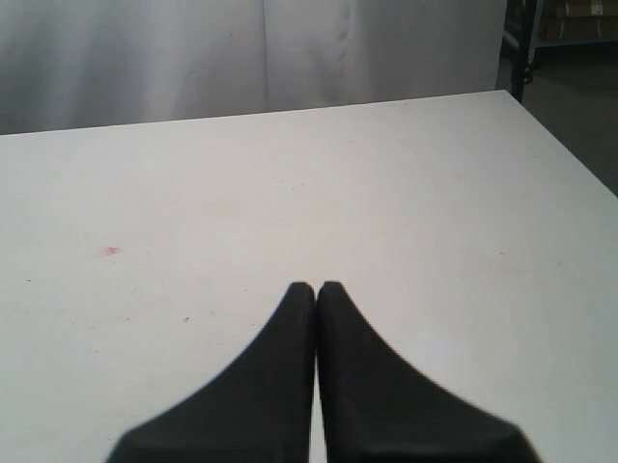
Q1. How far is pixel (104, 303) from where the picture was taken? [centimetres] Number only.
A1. 38.3

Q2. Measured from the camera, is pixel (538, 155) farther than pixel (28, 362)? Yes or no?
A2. yes

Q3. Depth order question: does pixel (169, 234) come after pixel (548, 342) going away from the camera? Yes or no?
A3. yes

